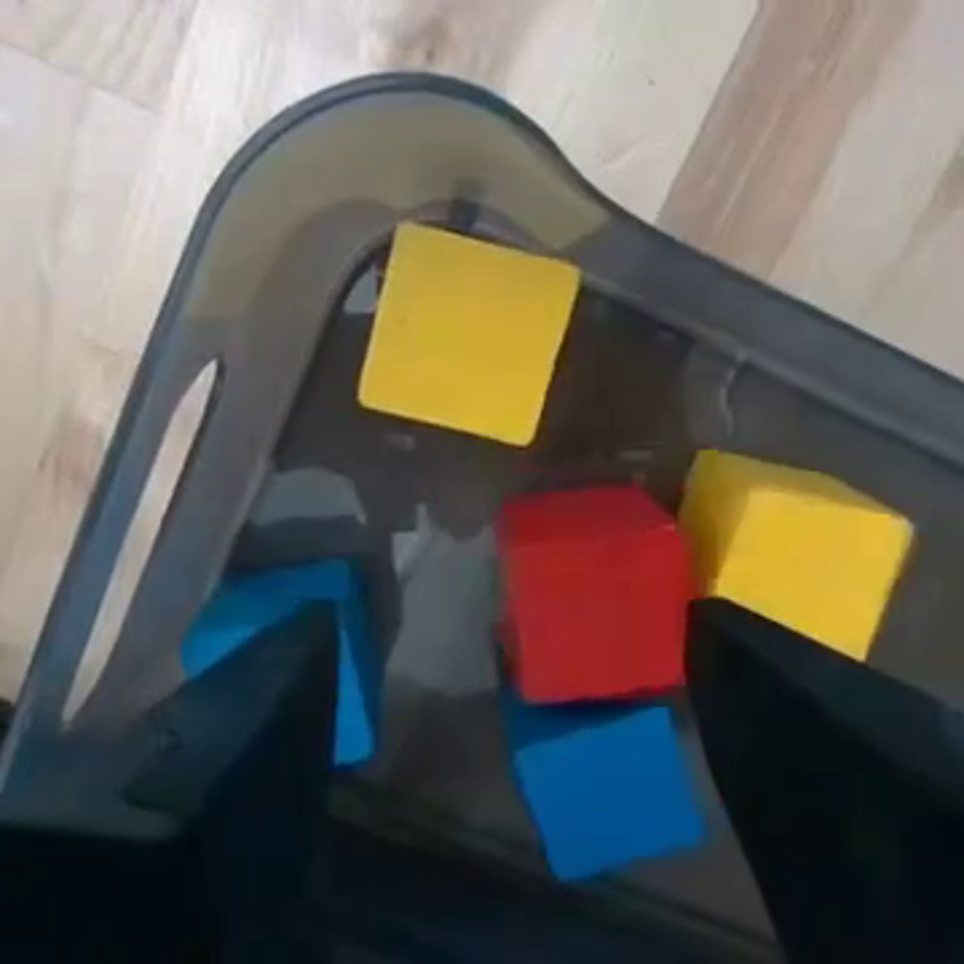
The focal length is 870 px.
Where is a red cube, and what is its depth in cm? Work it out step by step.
Position in the image: (593, 590)
Endpoints: (504, 601), (696, 587)
Apparent size = sqrt((696 - 504)**2 + (601 - 587)**2) = 193 px
Physical size ~ 3.2 cm
Depth = focal length * physical size / apparent size = 870 * 3.2 / 193 = 14.4 cm
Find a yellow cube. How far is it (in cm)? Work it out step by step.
Position in the image: (472, 328)
Endpoints: (444, 426), (491, 242)
Apparent size = sqrt((491 - 444)**2 + (426 - 242)**2) = 190 px
Physical size ~ 3.0 cm
Depth = focal length * physical size / apparent size = 870 * 3.0 / 190 = 13.7 cm
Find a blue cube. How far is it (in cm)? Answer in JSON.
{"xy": [603, 785], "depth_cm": 15.7}
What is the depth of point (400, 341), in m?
0.14
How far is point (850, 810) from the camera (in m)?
0.07
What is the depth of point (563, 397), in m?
0.18
